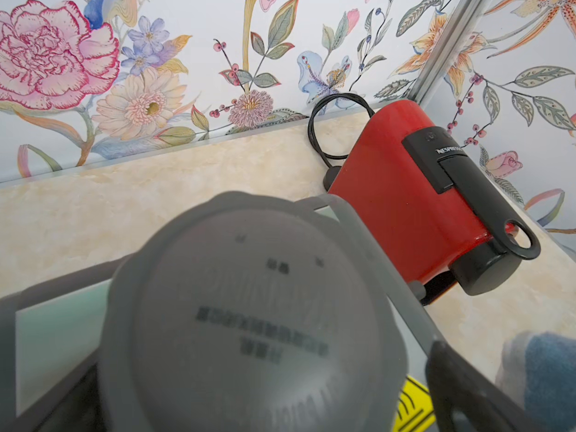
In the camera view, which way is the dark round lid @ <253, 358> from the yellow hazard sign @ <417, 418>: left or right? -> left
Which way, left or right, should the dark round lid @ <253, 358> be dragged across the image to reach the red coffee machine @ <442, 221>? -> right
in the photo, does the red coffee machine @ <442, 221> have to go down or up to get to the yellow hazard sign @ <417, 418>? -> down
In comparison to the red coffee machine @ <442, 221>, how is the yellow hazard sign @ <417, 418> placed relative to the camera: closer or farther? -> closer
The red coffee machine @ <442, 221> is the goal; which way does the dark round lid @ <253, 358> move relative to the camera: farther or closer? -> farther
